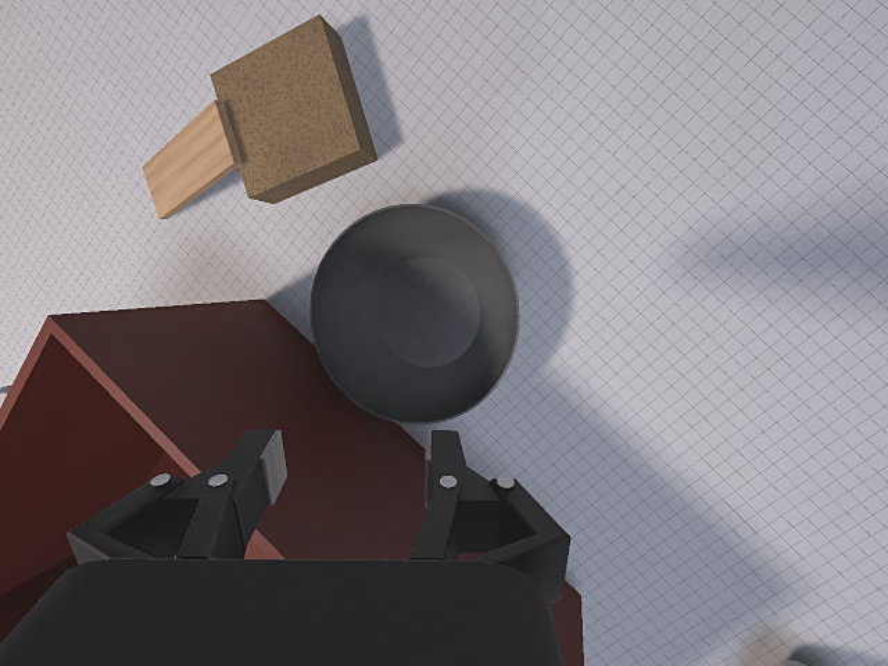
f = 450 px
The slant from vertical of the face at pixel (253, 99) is 90 deg.
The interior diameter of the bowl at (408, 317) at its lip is 14.6 centimeters.
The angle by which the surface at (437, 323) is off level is 0 deg.
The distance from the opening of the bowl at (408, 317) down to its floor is 3.9 centimeters.
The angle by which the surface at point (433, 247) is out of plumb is 51 deg.
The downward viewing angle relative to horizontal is 73 deg.
